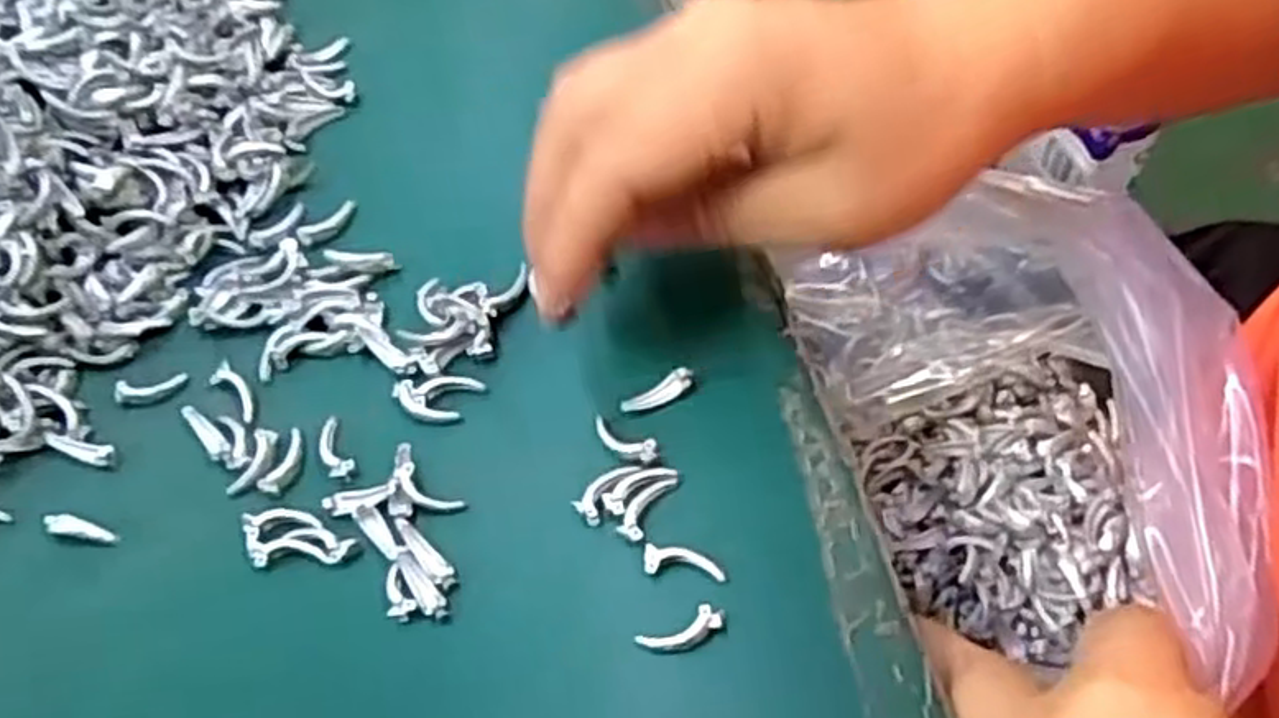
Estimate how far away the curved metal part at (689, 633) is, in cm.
25.5
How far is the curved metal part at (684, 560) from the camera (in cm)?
26.4
